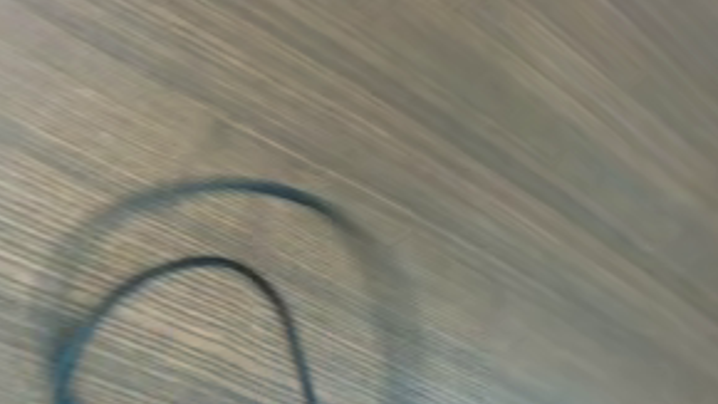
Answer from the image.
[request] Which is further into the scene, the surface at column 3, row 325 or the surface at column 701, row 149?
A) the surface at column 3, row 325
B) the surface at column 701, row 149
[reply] B
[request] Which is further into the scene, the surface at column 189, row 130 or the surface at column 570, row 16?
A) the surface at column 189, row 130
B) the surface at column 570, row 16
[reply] B
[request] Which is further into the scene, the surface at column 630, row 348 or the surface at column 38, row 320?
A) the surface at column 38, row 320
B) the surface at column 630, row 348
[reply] B
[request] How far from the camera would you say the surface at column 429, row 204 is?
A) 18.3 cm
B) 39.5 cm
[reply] B
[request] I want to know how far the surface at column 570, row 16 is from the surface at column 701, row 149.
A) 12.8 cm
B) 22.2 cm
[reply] A
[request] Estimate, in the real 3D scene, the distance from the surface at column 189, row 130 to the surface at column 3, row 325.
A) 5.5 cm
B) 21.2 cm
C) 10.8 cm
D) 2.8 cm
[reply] C
